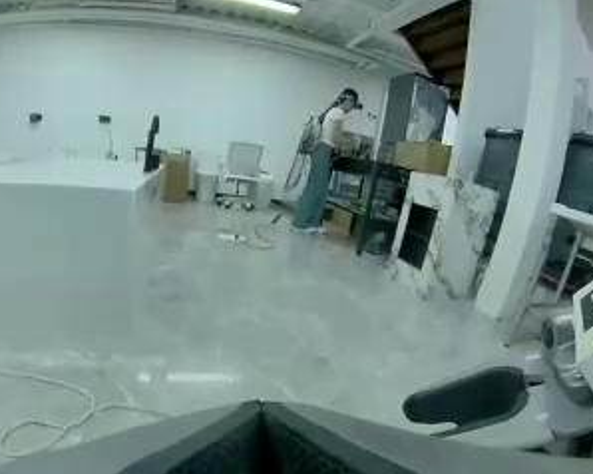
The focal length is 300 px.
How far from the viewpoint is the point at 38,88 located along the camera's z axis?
339.7 cm

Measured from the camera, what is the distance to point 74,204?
0.726 m

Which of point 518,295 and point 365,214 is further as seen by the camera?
point 365,214

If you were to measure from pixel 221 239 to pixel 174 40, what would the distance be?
3.522 metres

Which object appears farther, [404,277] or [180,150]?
[180,150]

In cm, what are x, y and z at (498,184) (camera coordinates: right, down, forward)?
(172.1, -46.0, 237.3)

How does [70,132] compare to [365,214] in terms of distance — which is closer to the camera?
[365,214]

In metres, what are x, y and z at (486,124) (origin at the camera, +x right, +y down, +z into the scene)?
(1.737, -1.028, 2.505)

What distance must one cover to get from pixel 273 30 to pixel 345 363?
4.642m

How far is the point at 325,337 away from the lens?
1.303 m

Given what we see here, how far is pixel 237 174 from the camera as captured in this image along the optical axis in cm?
395.3

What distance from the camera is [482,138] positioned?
8.363 feet

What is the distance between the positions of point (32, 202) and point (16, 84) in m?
4.876

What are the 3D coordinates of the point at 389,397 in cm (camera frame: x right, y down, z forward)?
(33.8, 55.9, 97.7)

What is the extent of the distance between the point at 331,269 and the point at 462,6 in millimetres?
3220

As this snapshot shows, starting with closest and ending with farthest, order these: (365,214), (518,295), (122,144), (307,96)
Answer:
(518,295), (365,214), (122,144), (307,96)

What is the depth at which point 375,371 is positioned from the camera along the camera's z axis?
1119 millimetres

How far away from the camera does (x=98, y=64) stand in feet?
11.969

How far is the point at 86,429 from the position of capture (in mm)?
571

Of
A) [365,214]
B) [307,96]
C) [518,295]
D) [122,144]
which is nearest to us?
[518,295]

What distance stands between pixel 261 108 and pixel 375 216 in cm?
279.4

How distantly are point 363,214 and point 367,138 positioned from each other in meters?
2.805

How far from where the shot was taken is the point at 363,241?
2935mm
